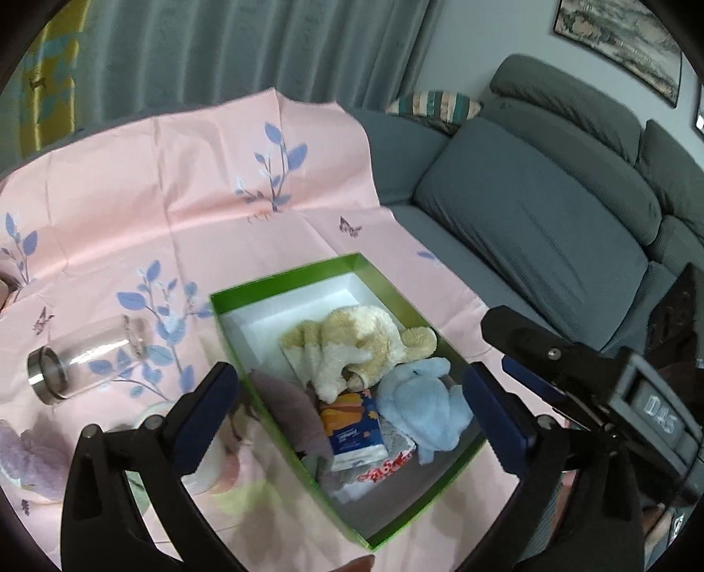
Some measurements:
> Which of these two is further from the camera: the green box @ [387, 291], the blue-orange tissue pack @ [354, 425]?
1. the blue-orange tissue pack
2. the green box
2. the green box
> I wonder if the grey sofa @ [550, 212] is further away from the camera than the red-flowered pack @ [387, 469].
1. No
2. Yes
2. Yes
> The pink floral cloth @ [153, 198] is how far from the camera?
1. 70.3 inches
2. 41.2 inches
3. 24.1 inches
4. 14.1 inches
4. 14.1 inches
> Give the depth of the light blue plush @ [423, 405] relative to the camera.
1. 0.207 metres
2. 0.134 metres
1. 0.207 metres
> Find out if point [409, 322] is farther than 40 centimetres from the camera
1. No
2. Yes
1. No
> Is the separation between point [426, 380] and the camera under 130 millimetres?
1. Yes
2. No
2. No
